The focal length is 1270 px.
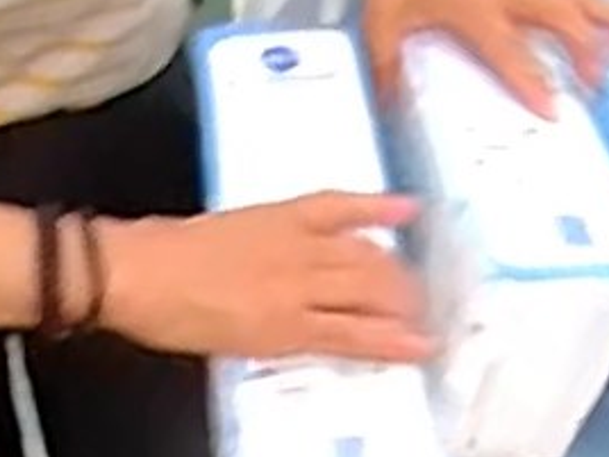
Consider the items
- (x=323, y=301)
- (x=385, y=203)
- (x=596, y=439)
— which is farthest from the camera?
(x=596, y=439)

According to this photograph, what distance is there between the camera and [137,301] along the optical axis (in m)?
0.548

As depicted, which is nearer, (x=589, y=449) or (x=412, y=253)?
(x=412, y=253)

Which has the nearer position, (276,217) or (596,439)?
(276,217)

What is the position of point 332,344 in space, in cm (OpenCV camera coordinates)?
(1.3, 5.2, 57.6)

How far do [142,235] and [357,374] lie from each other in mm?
113

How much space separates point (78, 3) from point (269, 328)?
20.6 centimetres

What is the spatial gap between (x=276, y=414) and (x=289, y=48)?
236 mm

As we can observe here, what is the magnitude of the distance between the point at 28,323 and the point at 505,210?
0.235 metres

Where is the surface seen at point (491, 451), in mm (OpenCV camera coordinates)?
(99, 119, 687)

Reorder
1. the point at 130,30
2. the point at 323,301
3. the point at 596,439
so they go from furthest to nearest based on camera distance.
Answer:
the point at 596,439 > the point at 130,30 > the point at 323,301

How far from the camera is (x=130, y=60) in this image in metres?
0.736

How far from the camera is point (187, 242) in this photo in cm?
57.4

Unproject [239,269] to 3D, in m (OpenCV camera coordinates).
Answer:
(-0.029, 0.018, 0.575)

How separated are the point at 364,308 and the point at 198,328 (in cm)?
7.6

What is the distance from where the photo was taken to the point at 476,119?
663mm

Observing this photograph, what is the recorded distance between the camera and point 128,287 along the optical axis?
545 millimetres

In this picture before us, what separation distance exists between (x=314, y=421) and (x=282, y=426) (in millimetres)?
14

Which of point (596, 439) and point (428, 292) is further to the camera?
point (596, 439)

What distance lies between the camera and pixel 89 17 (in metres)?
0.665

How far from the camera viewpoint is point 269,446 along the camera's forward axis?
0.542 m

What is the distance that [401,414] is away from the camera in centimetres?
55.1

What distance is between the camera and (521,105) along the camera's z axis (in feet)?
2.213
